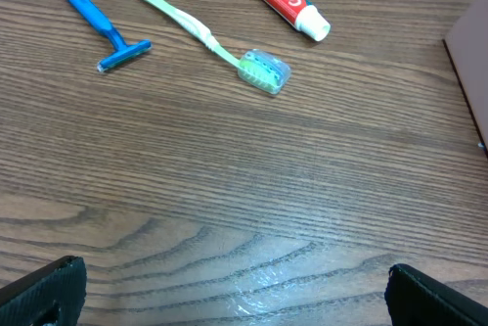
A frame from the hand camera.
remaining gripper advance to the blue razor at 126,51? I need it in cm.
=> about 17.0 centimetres
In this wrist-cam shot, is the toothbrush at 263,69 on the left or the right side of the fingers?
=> right
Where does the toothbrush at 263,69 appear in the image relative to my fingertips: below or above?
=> above
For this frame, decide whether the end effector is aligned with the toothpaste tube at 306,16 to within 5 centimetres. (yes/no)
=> no
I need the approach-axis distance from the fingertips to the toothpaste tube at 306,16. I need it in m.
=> about 0.212 metres
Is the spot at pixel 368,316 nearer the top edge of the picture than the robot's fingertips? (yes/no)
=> no
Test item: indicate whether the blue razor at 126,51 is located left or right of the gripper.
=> left
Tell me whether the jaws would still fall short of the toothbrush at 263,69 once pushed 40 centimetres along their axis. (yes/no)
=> no
